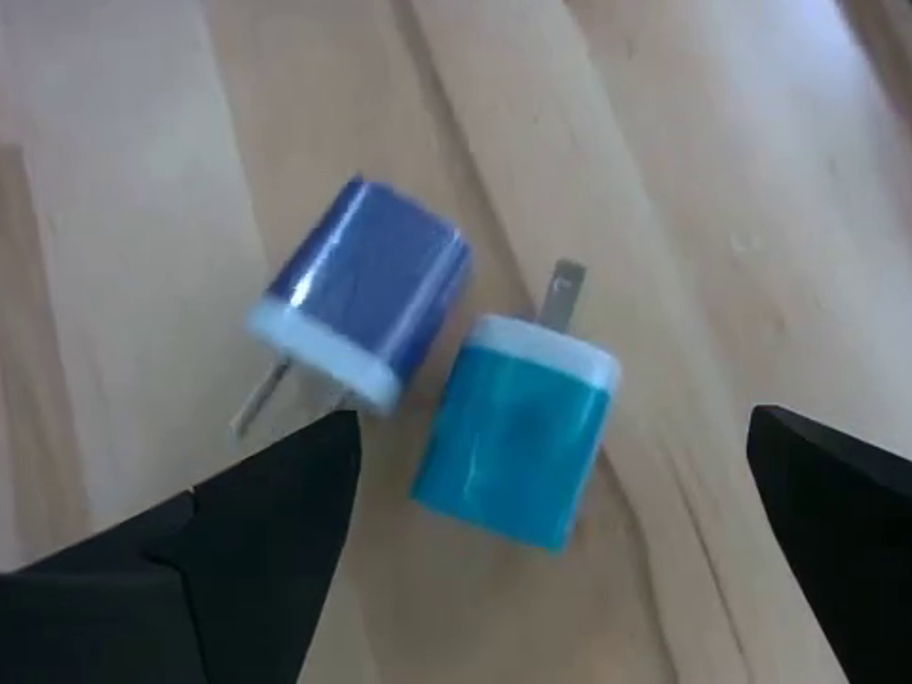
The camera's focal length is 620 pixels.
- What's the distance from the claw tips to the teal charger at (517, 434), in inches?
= 0.4
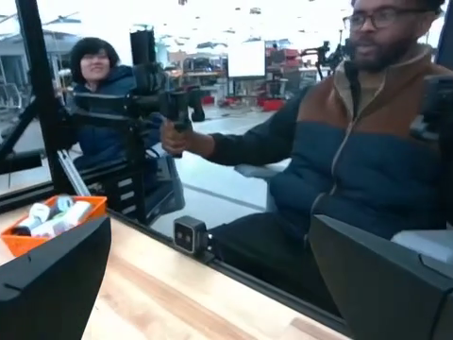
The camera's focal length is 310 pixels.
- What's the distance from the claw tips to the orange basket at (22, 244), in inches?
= 17.0
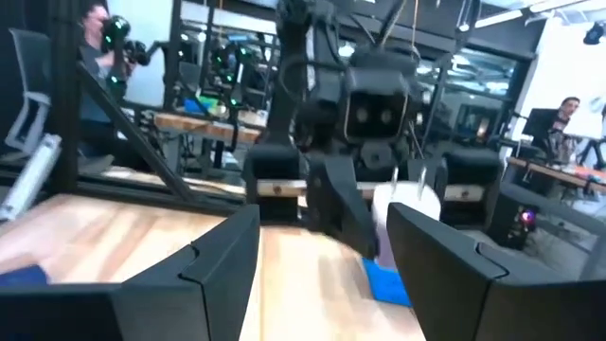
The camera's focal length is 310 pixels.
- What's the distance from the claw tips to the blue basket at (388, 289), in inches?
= 14.9
